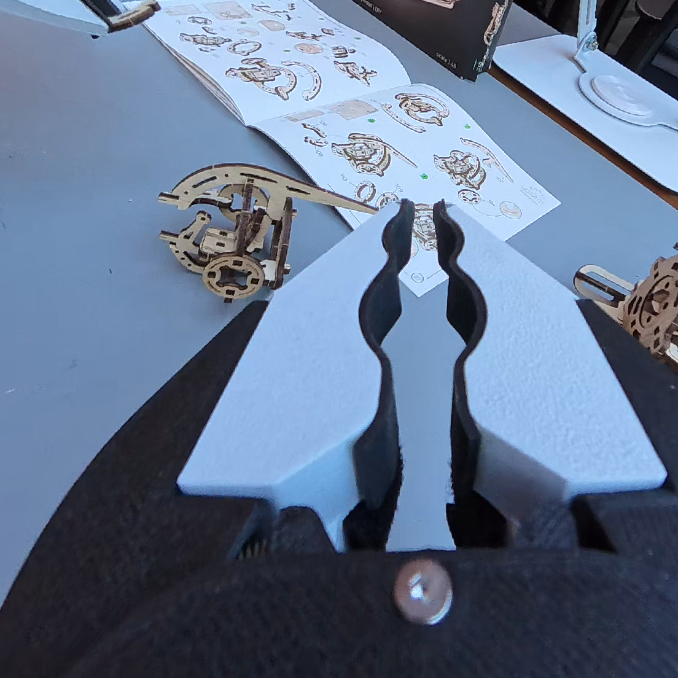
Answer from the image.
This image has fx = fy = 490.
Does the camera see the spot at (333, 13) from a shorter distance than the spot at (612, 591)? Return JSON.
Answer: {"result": false}
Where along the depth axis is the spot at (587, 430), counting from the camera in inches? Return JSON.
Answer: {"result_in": 2.7}
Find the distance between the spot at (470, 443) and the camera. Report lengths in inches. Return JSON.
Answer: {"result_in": 2.9}
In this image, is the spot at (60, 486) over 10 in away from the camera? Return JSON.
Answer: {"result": false}
